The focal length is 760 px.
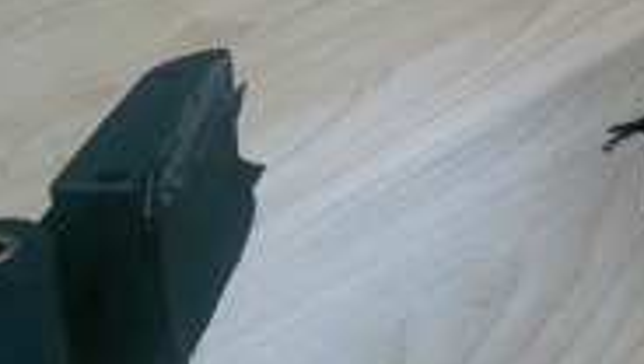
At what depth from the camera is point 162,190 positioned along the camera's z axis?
80 millimetres

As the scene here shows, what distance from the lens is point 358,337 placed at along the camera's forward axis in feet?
0.847

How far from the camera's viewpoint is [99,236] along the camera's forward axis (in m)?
0.078

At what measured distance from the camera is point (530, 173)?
0.298m

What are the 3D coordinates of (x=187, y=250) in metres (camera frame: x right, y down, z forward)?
(-0.015, 0.007, 0.086)

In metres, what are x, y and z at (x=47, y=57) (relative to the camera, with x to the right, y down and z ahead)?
(-0.118, -0.054, 0.337)

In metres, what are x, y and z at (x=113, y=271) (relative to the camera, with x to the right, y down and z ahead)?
(-0.021, 0.009, 0.079)

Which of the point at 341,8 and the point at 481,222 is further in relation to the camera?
the point at 341,8

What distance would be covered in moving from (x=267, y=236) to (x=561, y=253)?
108 mm

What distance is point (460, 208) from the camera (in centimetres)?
28.9

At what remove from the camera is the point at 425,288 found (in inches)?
10.56

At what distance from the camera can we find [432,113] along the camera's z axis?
31.7cm

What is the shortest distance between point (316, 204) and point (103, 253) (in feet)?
0.697

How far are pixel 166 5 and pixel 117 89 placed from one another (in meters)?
0.056

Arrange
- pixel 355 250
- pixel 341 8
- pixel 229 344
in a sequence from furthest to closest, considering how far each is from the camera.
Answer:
pixel 341 8 > pixel 355 250 > pixel 229 344

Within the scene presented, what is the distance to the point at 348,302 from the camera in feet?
0.872

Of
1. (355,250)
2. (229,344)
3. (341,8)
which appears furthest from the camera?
(341,8)

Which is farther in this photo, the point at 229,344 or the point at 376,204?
the point at 376,204

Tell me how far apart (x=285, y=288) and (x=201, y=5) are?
0.510 feet

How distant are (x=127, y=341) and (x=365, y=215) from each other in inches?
8.19

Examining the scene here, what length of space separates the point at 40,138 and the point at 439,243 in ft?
0.531

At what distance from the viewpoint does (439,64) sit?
334 millimetres
